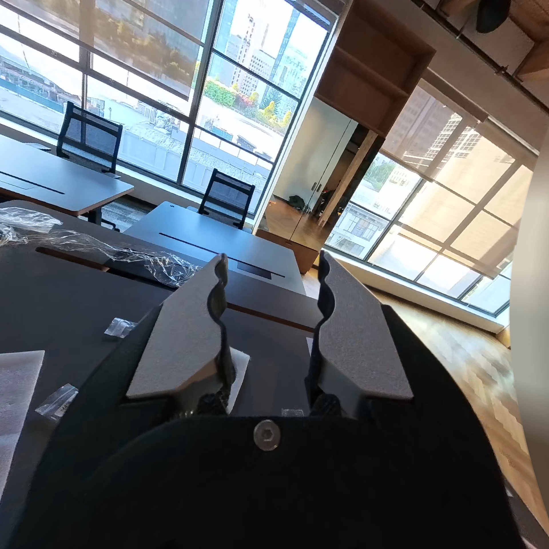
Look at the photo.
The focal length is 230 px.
Prompt: Determine whether pixel x=468, y=304 or pixel x=437, y=20 is closer to the camera.
a) pixel x=437, y=20
b) pixel x=468, y=304
Response: a

Prompt: Is it pixel x=455, y=315 or pixel x=177, y=345 that's farther from the camera?
a) pixel x=177, y=345
b) pixel x=455, y=315
Response: b

Prompt: I'm wondering how far pixel x=437, y=20 is from pixel x=455, y=315.
a) 2.1 feet
b) 4.1 feet
c) 7.9 feet
d) 15.3 feet
Response: d

Prompt: Based on this photo, what's the distance between pixel x=468, y=304 and pixel x=66, y=43?
a) 63.6 feet
b) 39.8 feet
c) 24.9 feet
Response: c

Prompt: Distance of pixel x=402, y=16 from the lens?
a) 7.5 feet
b) 11.2 feet
Response: a

Prompt: how far between pixel x=64, y=23 and pixel x=177, y=345
a) 7.1 feet
b) 13.7 feet
Response: b

